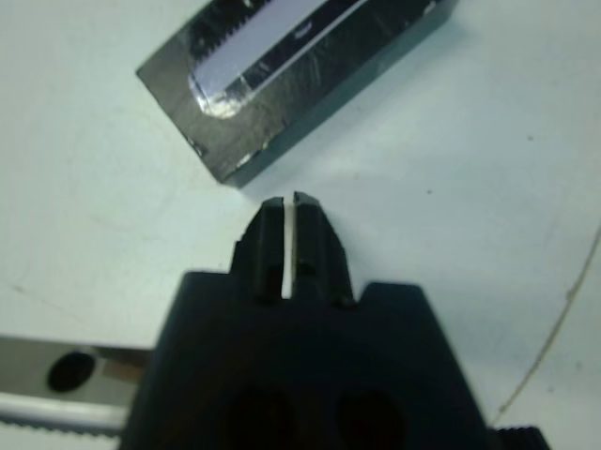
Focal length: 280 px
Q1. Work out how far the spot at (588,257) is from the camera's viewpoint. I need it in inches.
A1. 4.4 in

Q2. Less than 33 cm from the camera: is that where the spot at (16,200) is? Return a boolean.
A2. true

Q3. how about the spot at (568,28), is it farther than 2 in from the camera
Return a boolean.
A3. true

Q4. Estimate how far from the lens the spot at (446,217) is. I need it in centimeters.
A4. 11.9 cm

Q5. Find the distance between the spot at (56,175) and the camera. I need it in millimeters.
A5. 149 mm

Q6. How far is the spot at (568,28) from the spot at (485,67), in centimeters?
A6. 3.9 cm

